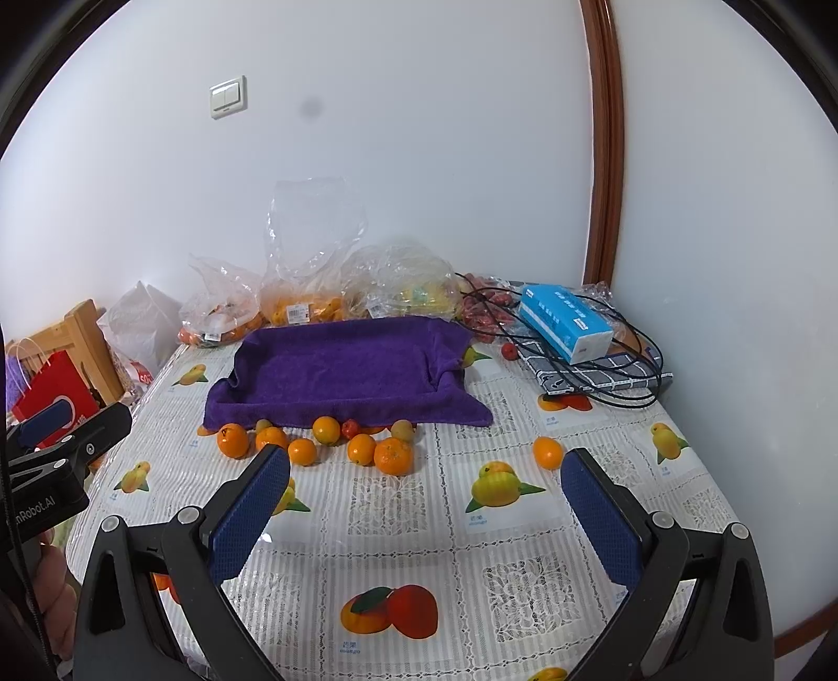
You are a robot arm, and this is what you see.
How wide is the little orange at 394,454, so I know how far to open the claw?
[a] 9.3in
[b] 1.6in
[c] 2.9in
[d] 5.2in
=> b
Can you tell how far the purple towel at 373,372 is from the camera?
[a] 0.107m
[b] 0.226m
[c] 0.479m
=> c
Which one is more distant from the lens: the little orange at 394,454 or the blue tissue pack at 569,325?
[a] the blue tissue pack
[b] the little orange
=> a
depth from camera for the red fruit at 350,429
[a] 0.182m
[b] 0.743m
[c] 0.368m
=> c
